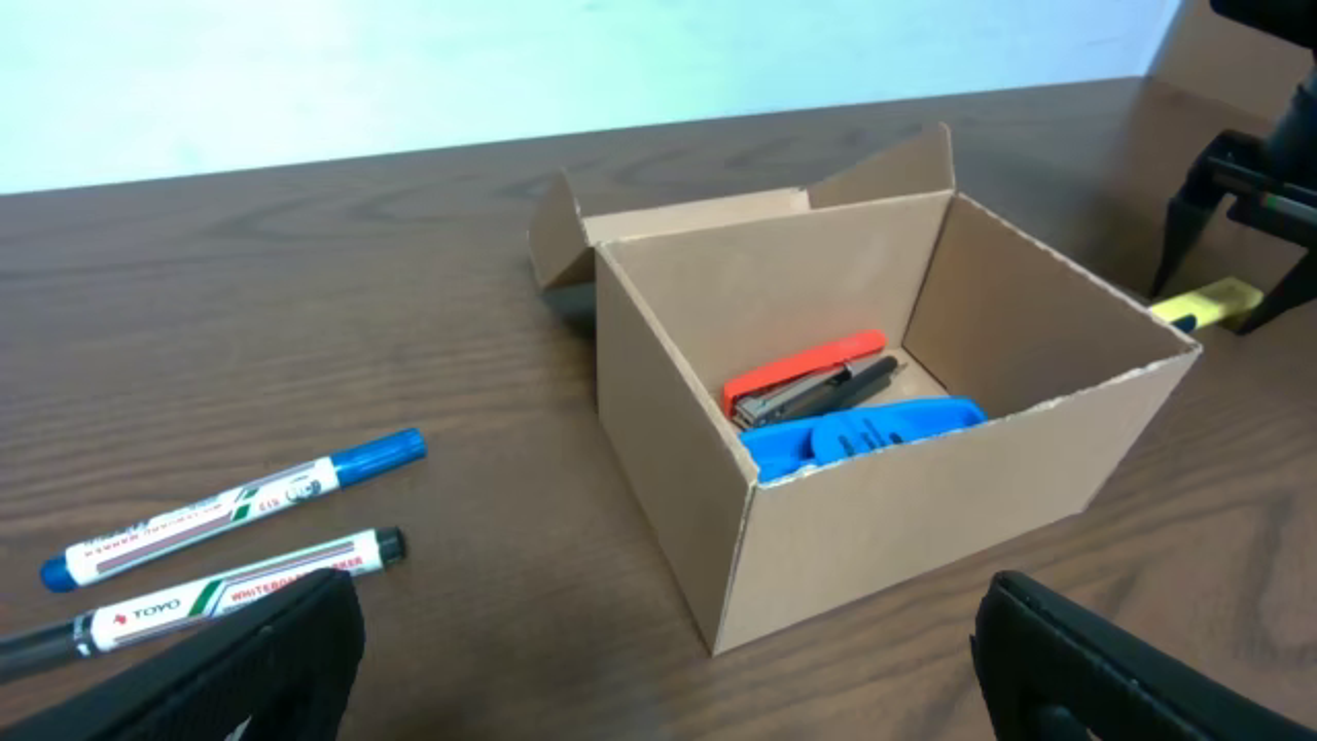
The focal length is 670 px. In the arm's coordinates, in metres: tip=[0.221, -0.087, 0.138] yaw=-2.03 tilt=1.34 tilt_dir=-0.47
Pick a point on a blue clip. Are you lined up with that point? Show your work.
Blue clip: at (815, 441)
Where the gripper would land if lowered straight down: below the picture
Error right in the picture ≈ 0.073 m
Error up in the picture ≈ 0.152 m
Picture right, in the arm's axes = (cos(yaw), sin(yaw)) = (cos(-2.03), sin(-2.03)) = (-0.443, -0.896)
Picture up, in the arm's axes = (-sin(yaw), cos(yaw)) = (0.896, -0.443)
Move = error right × picture right + error up × picture up = 0.073 × (-0.443, -0.896) + 0.152 × (0.896, -0.443) = (0.104, -0.133) m
Target = tip + move = (0.221, -0.087) + (0.104, -0.133) = (0.325, -0.220) m
Length of the move = √(0.104² + (-0.133)²) = 0.169 m
Lined up (within 0.02 m)? 0.169 ≥ 0.02, so no
